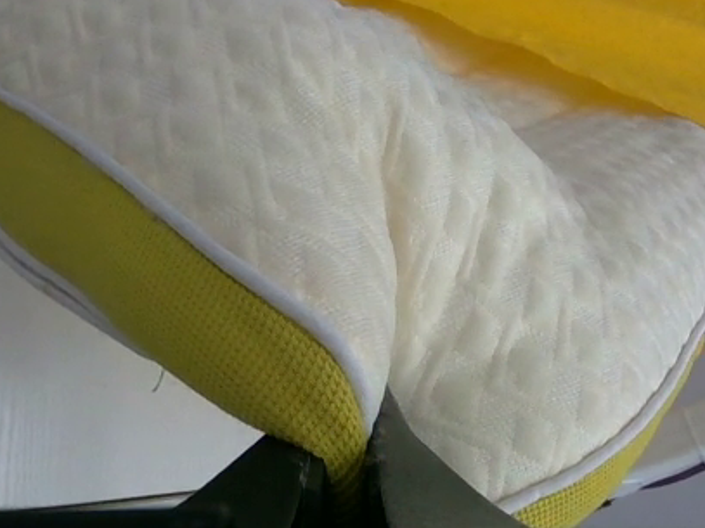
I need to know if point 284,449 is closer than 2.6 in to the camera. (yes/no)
No.

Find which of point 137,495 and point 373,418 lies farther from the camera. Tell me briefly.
point 137,495

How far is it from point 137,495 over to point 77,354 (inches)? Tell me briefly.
I'd say 3.8 in.

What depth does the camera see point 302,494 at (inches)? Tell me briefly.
Estimated at 3.3 in.

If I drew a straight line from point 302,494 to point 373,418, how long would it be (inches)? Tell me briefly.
~1.2 in

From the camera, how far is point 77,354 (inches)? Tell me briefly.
15.4 in or so.

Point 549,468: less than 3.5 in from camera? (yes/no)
No.

